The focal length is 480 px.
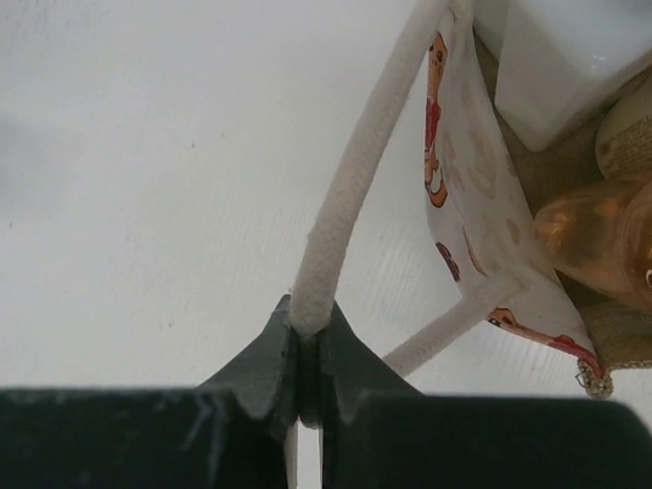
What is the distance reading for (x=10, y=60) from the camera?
42.5cm

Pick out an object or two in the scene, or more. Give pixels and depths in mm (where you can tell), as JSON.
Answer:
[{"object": "cream rope handle", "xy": [364, 167]}, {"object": "white bottle", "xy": [580, 39], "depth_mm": 165}]

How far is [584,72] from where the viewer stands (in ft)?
0.556

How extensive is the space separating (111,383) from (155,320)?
0.074m

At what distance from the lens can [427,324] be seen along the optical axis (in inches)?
12.34

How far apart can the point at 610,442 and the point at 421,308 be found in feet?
0.956

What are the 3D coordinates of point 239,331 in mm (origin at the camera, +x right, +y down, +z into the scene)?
(-67, 67, 361)

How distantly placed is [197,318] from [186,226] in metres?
0.073

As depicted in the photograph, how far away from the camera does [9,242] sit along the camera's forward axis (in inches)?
16.95

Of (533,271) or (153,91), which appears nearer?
(533,271)

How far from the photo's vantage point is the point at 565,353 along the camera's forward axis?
0.967 feet

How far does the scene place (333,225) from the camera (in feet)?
0.404

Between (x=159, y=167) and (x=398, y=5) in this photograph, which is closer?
(x=398, y=5)

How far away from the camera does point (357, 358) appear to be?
0.309 feet

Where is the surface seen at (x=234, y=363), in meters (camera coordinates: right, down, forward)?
(-0.018, 0.023, 0.092)

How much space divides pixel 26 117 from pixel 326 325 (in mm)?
431

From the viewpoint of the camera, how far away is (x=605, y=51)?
0.535 ft

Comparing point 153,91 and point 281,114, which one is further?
point 153,91
